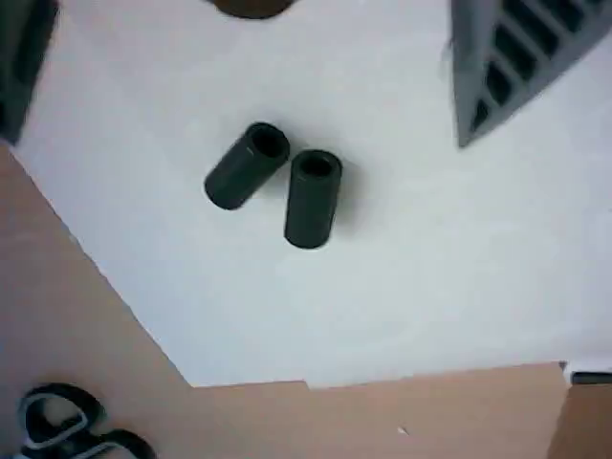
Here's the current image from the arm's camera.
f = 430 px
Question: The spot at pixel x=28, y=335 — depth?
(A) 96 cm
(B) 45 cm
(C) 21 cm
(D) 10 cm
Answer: C

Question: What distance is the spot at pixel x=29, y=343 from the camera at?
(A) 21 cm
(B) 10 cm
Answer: A

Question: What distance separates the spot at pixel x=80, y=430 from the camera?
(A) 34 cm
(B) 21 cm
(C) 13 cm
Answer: B

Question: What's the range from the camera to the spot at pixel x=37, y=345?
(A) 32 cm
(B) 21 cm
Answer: B

